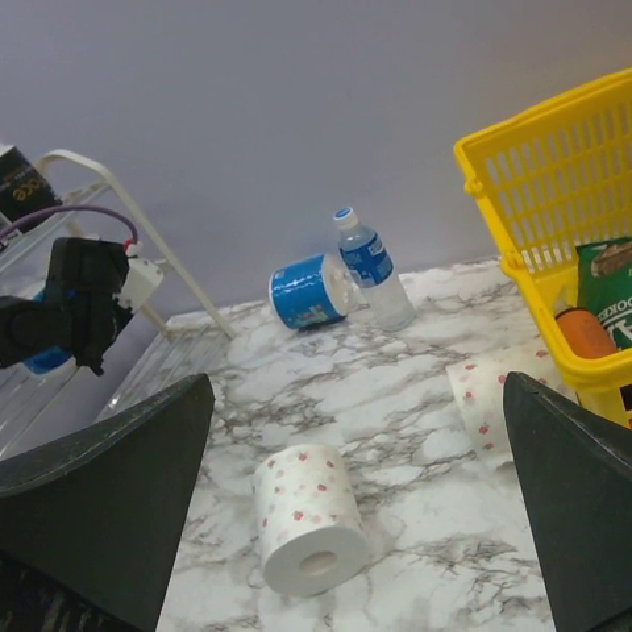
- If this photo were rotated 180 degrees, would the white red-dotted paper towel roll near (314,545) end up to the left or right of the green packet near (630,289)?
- right
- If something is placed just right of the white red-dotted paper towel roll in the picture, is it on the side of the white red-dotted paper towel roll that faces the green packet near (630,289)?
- yes
